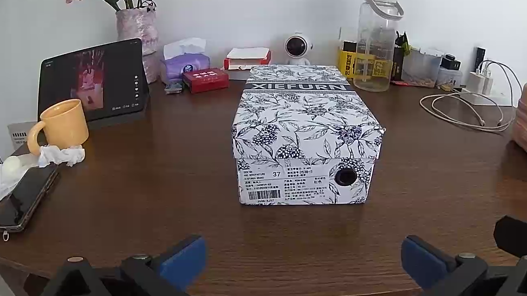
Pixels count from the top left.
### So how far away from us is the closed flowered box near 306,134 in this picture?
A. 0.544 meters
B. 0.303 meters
B

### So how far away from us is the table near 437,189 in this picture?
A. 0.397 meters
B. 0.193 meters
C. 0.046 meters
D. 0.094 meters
A

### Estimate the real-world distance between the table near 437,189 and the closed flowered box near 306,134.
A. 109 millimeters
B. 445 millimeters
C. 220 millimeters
C

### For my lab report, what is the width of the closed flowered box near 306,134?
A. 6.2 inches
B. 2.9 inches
A

